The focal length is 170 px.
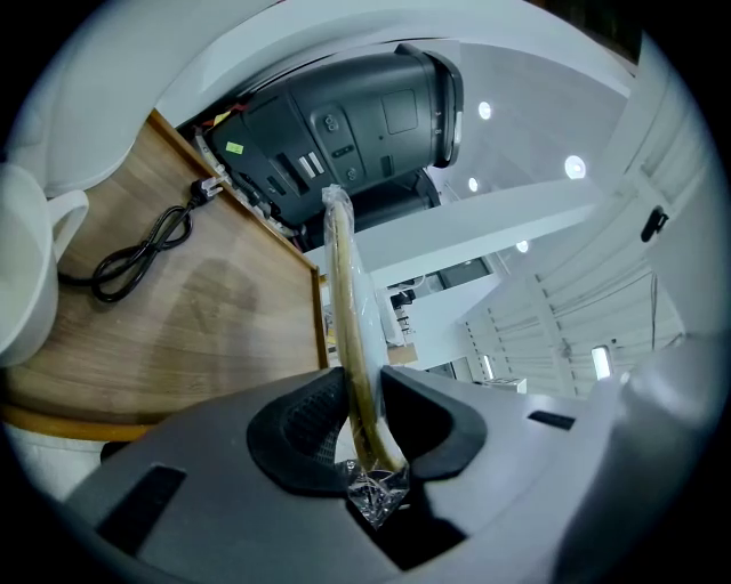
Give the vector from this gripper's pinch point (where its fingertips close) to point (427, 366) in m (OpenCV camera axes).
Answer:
(1.681, 2.043, 4.074)

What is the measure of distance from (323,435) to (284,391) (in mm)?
33

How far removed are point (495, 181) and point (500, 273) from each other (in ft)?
7.853

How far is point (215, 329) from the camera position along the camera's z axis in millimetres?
155

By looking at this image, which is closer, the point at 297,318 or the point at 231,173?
the point at 297,318

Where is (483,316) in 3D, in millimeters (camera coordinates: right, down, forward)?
(2726, 655, 3445)

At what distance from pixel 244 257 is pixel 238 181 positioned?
559 millimetres

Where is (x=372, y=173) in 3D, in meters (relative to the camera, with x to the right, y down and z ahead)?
(0.040, -0.515, 0.694)

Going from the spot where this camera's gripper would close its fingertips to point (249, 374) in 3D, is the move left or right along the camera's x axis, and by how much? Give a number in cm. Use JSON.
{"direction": "left", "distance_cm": 15.0}

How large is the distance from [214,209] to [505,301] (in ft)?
12.362

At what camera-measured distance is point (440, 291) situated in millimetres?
4348

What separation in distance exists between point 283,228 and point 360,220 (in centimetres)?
45.4

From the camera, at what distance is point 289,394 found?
68 millimetres

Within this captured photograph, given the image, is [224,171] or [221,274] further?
[224,171]

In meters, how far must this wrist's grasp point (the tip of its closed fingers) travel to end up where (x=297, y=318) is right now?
0.245

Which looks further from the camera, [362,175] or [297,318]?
[362,175]

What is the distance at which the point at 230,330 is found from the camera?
17.4cm

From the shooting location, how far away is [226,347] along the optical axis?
0.162 meters

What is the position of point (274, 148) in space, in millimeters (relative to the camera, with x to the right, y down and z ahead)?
(-314, -492, 470)

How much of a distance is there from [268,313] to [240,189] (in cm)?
62.3

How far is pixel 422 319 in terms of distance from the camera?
428.5 cm

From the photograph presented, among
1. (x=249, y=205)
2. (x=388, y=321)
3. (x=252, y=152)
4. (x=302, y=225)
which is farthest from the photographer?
(x=302, y=225)

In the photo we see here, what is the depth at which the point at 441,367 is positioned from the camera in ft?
14.446

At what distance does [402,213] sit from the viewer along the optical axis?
1.007m

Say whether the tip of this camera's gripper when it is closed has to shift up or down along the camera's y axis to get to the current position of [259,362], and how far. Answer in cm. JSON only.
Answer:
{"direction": "down", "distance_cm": 4.6}

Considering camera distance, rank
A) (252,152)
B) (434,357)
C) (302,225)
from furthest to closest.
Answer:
(434,357)
(302,225)
(252,152)

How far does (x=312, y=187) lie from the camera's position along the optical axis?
2.214 ft
